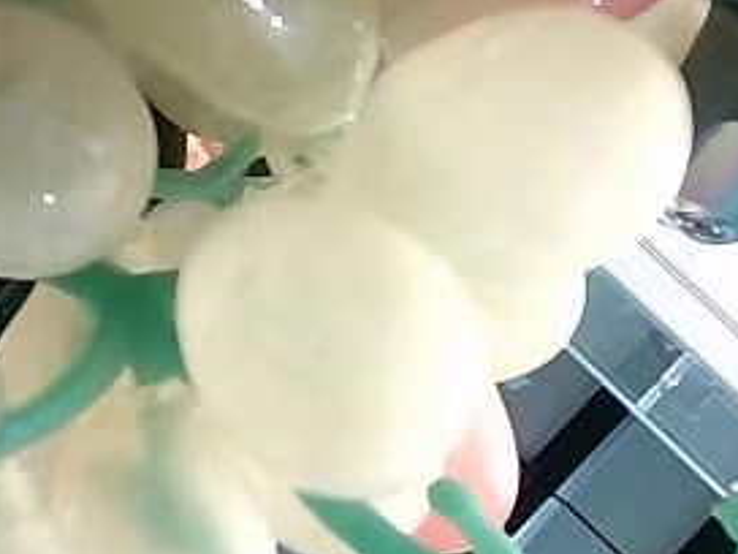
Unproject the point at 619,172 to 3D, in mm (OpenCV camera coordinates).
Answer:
(22, -9, 75)

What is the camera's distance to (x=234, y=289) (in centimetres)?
8.2

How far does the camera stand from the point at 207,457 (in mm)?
93

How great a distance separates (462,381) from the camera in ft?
0.272

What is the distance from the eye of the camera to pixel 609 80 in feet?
0.242

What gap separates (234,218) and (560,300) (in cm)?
3.3

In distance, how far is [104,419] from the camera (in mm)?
91

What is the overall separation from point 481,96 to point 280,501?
48mm

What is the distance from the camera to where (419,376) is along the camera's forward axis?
8.0 centimetres

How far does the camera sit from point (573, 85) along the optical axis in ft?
0.244

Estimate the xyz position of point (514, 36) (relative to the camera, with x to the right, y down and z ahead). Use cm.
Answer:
(1.3, -2.2, 7.6)

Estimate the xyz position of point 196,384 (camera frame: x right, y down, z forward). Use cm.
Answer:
(-1.8, 1.1, 8.7)

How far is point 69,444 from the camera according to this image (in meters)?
0.090

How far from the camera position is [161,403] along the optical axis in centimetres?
9.2

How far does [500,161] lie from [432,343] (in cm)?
1.8

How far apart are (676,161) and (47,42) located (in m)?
0.058
